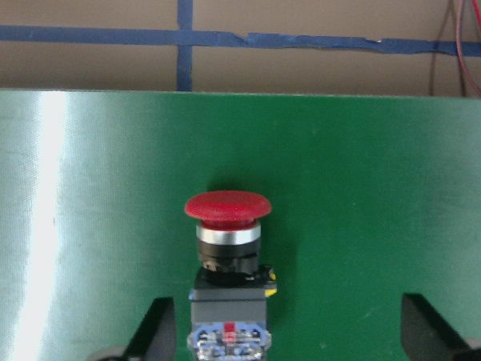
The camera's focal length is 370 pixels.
I need to know whether the red-capped button at (222, 209) is less than 80 millimetres from the hand's fingertips. Format: JSON
=> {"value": true}
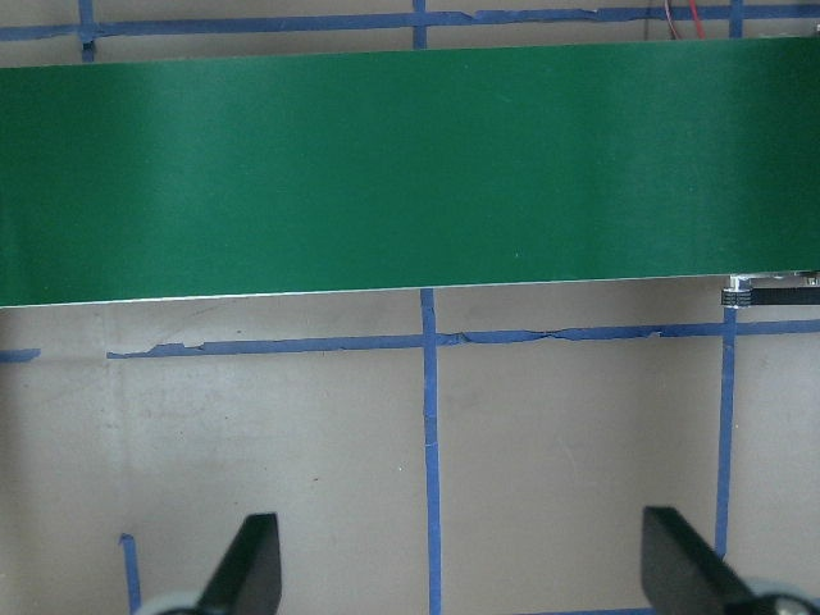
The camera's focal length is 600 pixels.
I need to know whether the green conveyor belt at (244, 176) is less than 100 millimetres from the hand's fingertips. Format: JSON
=> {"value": false}
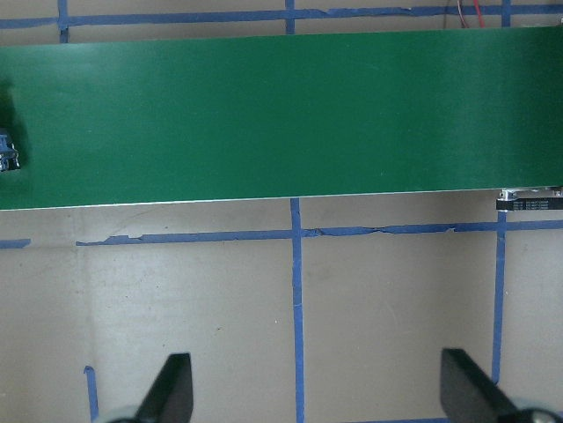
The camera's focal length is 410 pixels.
I need to know whether the green conveyor belt at (433, 110) is less than 600 millimetres from the hand's fingertips. Format: JSON
=> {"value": true}
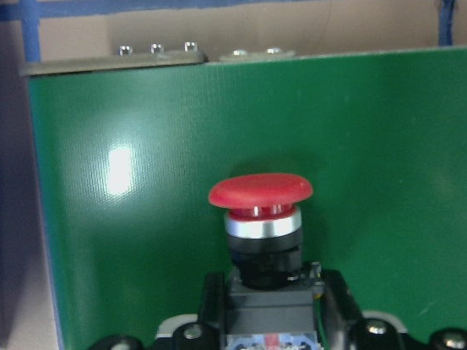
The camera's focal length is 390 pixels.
I need to know whether the red-capped button at (252, 191) is less than 20 millimetres from the hand's fingertips. Format: JSON
=> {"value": false}
